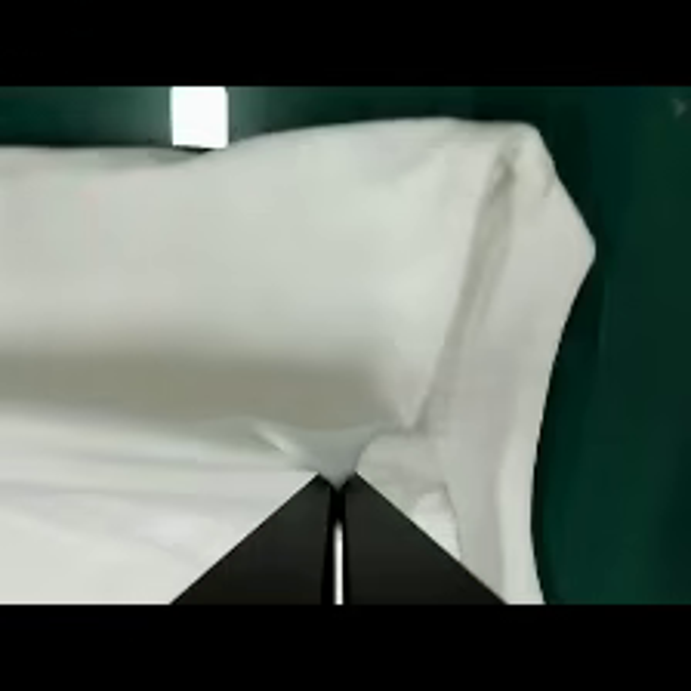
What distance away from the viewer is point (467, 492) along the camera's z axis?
0.245 metres

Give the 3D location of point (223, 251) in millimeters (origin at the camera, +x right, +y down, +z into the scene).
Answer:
(-25, -43, 228)

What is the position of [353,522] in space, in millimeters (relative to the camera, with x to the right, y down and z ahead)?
(11, 28, 141)

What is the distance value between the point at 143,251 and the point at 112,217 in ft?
0.047

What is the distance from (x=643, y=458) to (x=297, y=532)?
0.166 metres

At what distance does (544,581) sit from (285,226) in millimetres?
164

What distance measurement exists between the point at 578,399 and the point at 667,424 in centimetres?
3.0

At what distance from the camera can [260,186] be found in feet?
0.724

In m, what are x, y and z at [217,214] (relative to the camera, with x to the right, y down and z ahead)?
(-0.026, -0.054, 0.225)

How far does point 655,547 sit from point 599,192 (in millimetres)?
128

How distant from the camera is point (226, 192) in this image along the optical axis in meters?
0.223

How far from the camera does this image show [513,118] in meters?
0.218

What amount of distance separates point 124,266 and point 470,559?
0.512 ft

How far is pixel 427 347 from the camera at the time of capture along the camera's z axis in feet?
0.748

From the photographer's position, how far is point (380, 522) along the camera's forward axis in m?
0.135

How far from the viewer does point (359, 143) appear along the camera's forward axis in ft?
0.704

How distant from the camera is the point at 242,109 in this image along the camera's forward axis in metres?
0.228

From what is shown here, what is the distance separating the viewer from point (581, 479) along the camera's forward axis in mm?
252
